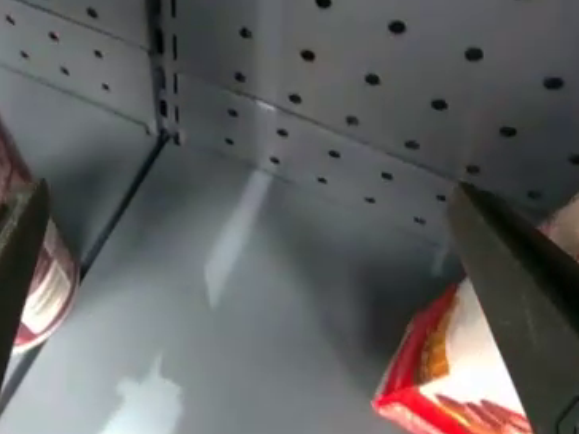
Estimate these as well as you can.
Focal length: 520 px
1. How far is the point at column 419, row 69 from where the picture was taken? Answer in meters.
Somewhere near 0.192 meters.
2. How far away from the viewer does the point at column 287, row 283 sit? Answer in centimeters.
Looks like 24.6 centimeters.
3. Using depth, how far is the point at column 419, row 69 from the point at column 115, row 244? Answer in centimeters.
About 15.1 centimeters.
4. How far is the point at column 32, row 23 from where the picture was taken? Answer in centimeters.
About 24.5 centimeters.
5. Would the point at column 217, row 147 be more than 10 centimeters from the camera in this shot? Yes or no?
yes
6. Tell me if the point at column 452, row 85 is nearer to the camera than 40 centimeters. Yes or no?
yes
